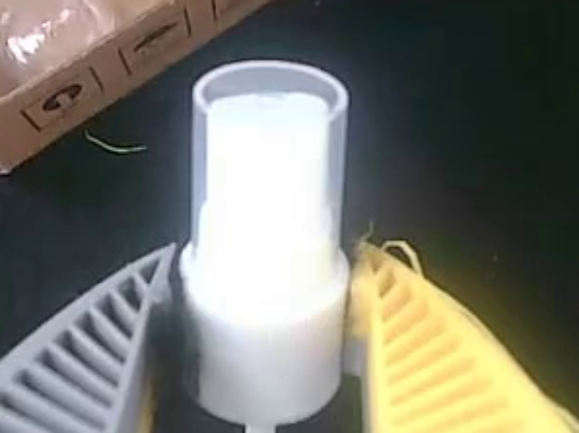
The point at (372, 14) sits 311 millimetres from the camera.
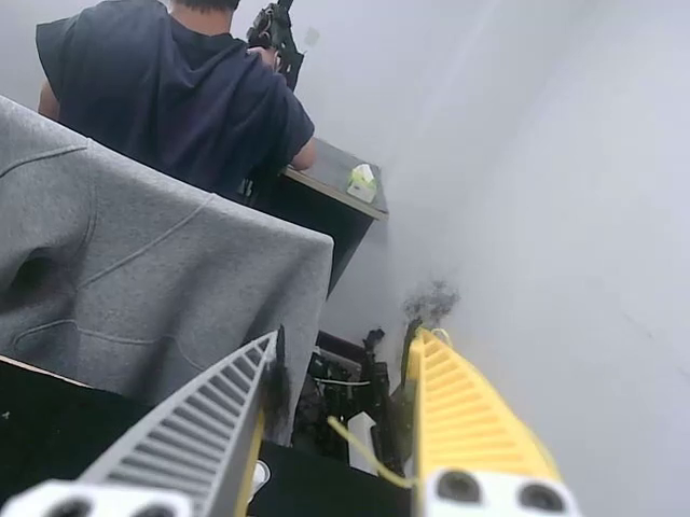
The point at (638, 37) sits 1310 millimetres from the camera.
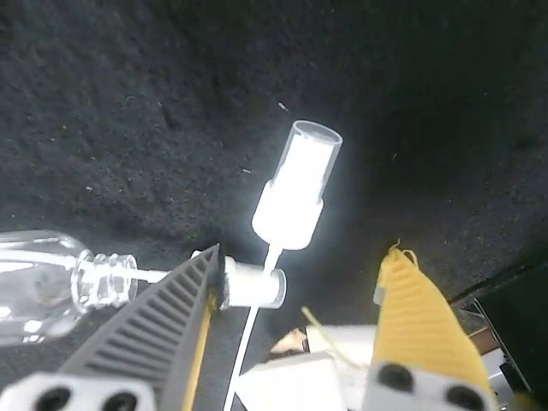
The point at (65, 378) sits 73 millimetres from the camera.
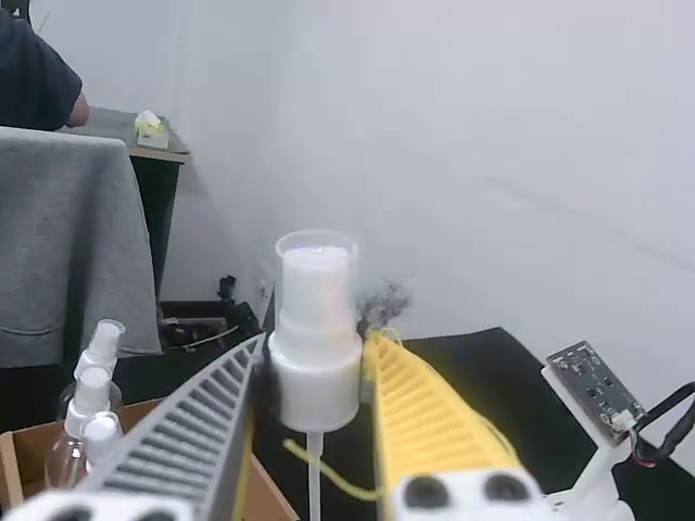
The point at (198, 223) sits 1899 millimetres from the camera.
